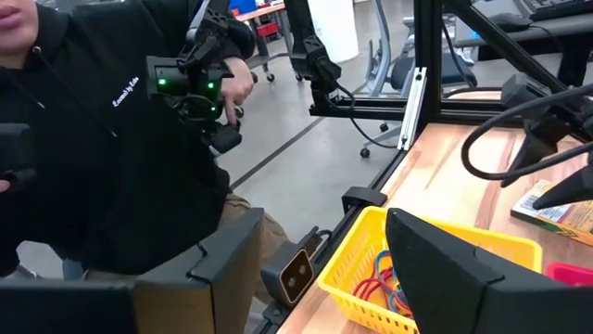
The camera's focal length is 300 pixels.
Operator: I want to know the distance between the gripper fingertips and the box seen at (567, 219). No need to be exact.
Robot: 0.35 m
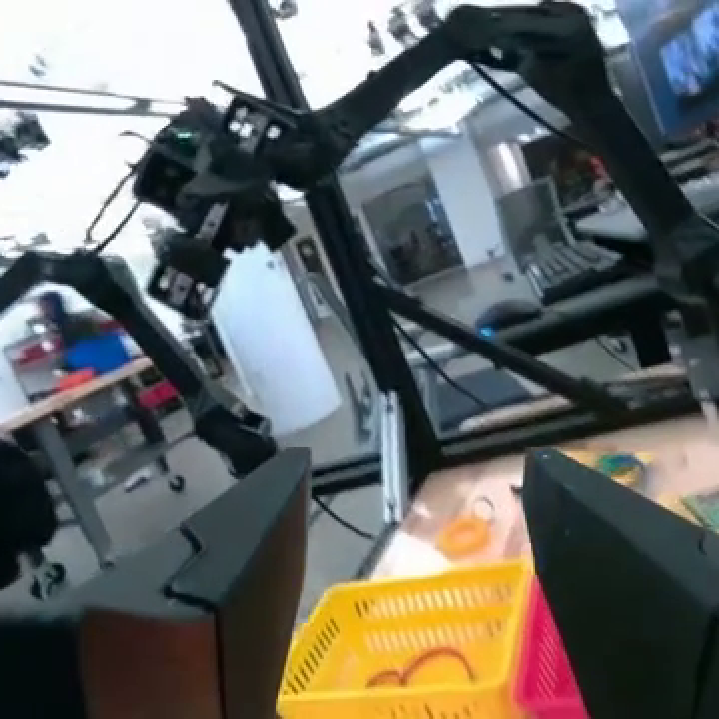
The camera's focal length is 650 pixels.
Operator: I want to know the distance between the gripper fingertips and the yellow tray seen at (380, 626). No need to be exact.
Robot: 0.38 m
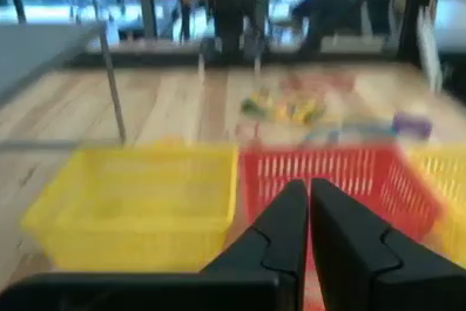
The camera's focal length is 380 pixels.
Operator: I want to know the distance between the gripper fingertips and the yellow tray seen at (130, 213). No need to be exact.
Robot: 0.30 m
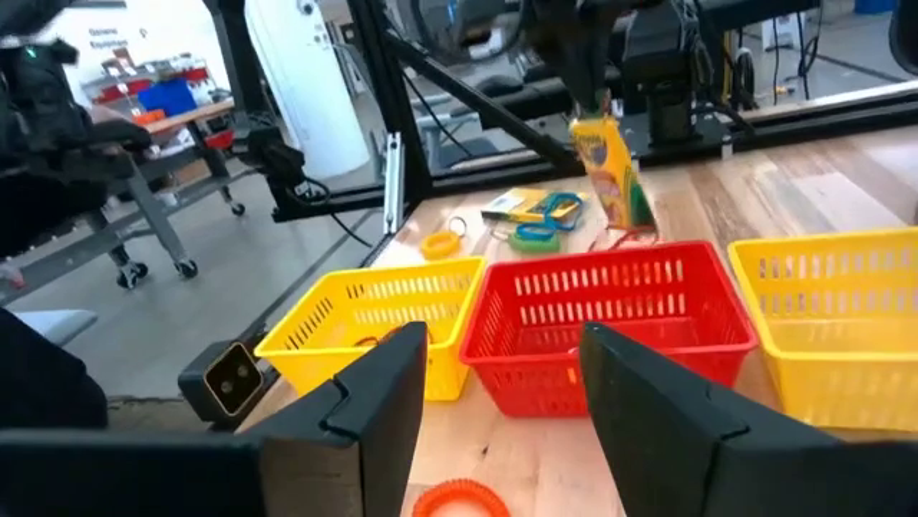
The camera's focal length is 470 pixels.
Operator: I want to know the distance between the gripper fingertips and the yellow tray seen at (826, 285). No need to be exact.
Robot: 0.27 m
